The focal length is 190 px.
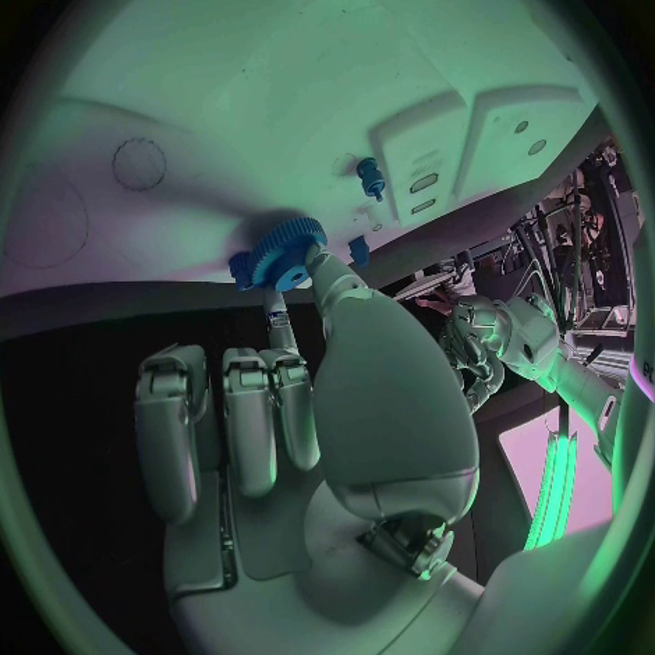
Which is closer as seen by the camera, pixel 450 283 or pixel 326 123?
pixel 326 123

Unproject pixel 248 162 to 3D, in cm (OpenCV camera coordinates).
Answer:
(-3.6, -6.2, 7.0)

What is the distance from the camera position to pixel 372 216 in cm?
14.6

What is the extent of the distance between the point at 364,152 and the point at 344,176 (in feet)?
0.060

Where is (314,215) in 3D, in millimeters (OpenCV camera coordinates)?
(-10, -68, 132)

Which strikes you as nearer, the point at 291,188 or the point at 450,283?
the point at 291,188

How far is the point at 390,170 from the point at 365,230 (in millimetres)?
87

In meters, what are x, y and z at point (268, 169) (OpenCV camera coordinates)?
(-0.029, -0.064, 0.079)

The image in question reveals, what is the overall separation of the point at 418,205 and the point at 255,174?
0.468 ft

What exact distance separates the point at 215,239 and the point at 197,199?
35mm

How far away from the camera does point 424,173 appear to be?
0.350 ft

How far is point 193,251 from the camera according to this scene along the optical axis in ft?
0.345

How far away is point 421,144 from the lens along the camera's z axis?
0.264 feet

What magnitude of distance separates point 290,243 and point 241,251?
4.7 centimetres

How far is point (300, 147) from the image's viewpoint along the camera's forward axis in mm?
74

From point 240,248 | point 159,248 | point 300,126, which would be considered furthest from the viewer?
point 240,248

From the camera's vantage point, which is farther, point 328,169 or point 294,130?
point 328,169

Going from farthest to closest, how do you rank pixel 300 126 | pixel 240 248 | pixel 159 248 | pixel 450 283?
pixel 450 283 → pixel 240 248 → pixel 159 248 → pixel 300 126

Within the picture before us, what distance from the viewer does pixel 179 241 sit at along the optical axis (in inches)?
3.53

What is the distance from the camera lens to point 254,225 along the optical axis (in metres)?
0.114

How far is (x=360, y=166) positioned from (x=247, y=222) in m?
0.076

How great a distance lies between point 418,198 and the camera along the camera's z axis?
0.451 ft

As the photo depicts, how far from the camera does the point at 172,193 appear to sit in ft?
0.198
